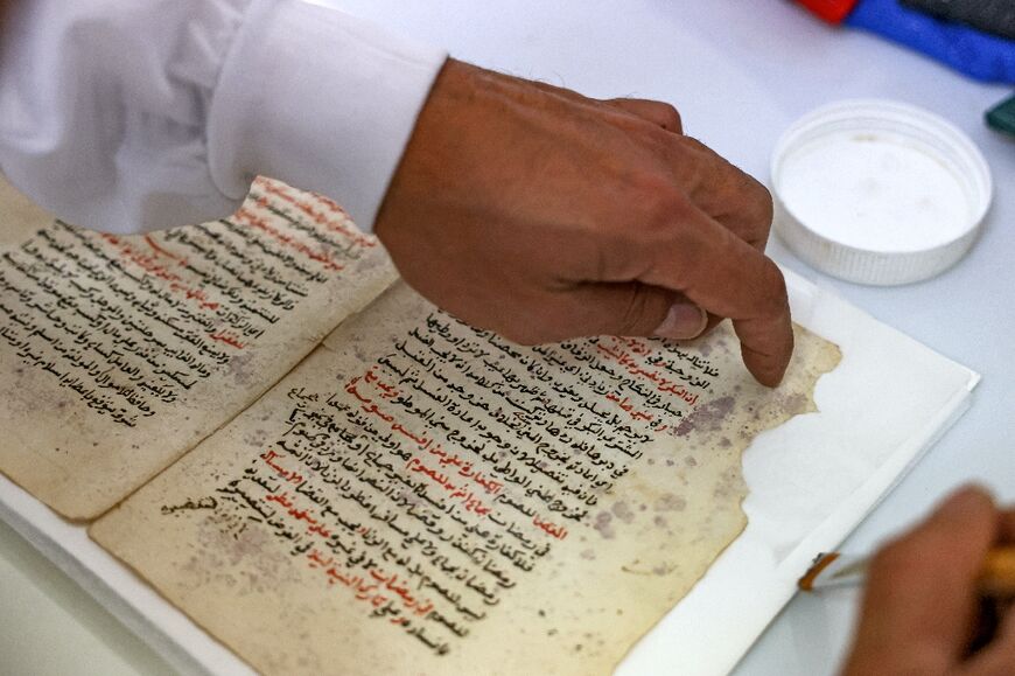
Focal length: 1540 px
grip width for the white plastic lid at (879, 192) - 0.074 m.
